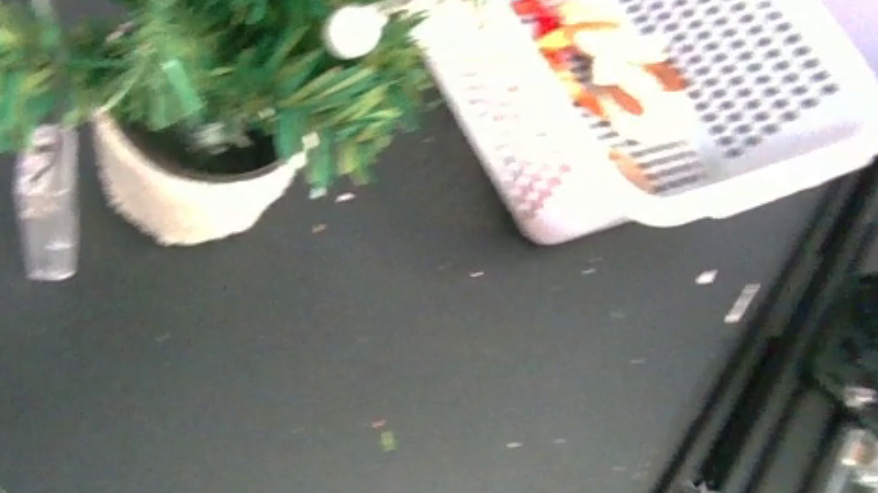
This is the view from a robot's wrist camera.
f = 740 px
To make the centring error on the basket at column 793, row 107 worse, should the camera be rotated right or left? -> left
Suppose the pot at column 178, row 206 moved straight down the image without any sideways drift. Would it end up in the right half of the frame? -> no
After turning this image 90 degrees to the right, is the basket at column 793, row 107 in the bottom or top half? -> bottom
